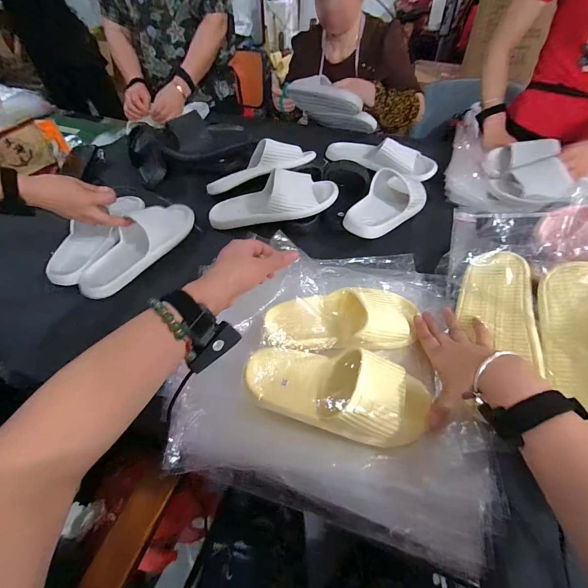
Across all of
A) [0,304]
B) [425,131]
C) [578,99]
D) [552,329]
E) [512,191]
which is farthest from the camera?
[425,131]

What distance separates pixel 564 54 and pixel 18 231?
1.262m

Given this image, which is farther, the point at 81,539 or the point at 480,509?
the point at 81,539

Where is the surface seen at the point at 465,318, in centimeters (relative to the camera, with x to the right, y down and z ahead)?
(25.7, 3.6, 45.0)

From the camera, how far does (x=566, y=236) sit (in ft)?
1.466

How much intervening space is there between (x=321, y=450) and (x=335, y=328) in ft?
0.545

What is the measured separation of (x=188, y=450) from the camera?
360mm

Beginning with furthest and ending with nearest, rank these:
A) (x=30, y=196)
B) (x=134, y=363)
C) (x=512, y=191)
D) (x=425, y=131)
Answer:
1. (x=425, y=131)
2. (x=512, y=191)
3. (x=30, y=196)
4. (x=134, y=363)

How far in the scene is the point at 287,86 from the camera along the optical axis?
0.915 m

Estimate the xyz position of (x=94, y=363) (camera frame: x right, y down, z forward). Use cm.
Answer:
(-18.1, 6.3, 27.3)

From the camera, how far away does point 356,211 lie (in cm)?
62.1

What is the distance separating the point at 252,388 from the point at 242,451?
8.3cm

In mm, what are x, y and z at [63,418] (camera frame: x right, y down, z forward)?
(-195, 105, 253)

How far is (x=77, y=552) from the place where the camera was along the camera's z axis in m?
0.533

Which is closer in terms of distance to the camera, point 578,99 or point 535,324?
point 535,324

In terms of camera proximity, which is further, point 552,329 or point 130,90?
point 130,90

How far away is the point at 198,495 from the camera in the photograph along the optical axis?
0.686 m

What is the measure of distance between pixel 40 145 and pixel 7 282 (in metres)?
0.463

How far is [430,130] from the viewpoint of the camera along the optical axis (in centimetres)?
137.5

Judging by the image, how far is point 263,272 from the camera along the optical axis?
1.260 ft

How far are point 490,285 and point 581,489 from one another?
0.280 metres

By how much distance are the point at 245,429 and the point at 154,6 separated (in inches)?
48.77

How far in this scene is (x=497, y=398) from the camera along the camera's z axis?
1.028ft
